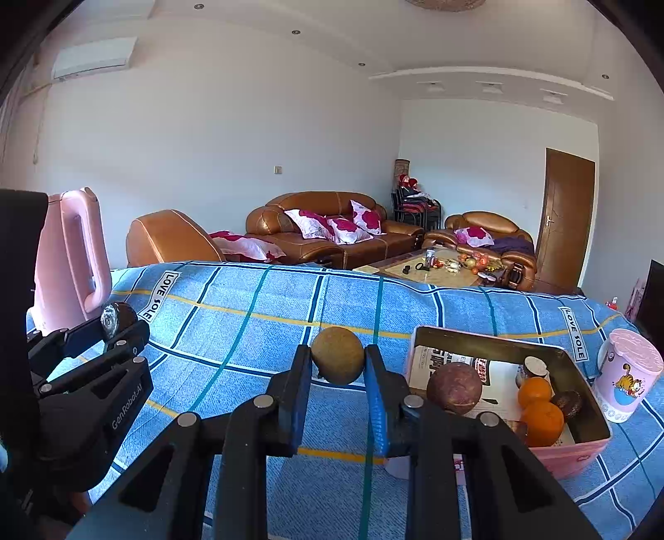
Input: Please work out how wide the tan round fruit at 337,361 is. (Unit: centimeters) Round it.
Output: Roughly 2cm
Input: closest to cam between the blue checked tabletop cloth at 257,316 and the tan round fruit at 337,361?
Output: The tan round fruit
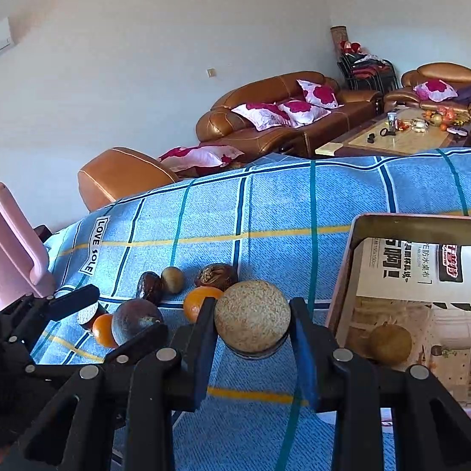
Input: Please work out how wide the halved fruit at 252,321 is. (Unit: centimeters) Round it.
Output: Roughly 3cm
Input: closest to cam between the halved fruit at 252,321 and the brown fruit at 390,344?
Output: The halved fruit
